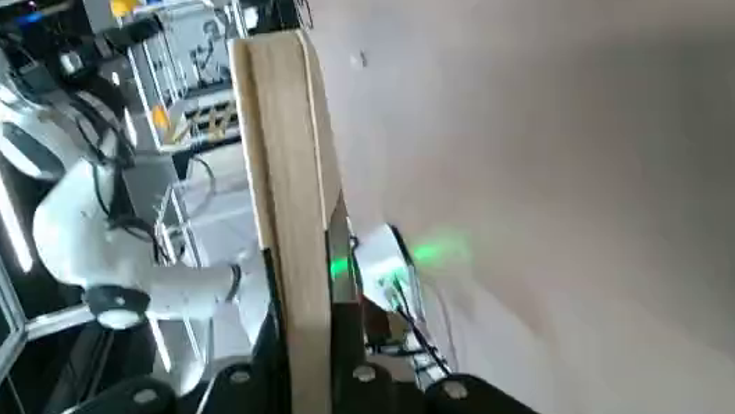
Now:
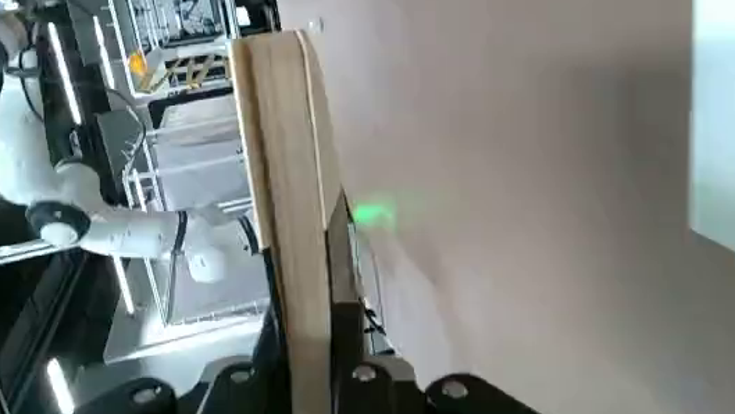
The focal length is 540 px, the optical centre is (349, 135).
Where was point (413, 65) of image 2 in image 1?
[491, 91]
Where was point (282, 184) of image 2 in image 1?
moved
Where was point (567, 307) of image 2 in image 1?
out of view
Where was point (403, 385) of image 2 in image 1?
on the gripper
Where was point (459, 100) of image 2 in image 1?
[560, 124]
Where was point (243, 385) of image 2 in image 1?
on the gripper
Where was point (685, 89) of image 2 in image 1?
out of view
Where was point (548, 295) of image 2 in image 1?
[715, 342]
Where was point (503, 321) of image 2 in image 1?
[642, 372]
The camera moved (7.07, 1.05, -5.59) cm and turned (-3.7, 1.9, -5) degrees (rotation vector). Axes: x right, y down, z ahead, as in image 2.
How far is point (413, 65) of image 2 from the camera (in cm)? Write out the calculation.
Same point in image 1: (491, 91)
Lens distortion: small
Corrected for the turn = (491, 91) rotated by (3.7, -1.9, 5) degrees = (478, 68)
Shift in x = 478 - 413 = 65 px
Pixels from centre = 478 - 349 = 129 px
Depth = (focal length * move right - pixels from centre * move ahead) / shift = (540 * 7.07 - 129 * (-5.59)) / 65 = (3817.8 - (-721.11)) / 65 = 4538.91 / 65 = 69.8 cm
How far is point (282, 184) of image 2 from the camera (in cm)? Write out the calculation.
Same point in image 1: it moved, so can't triangulate
Depth ≈ 12.9 cm
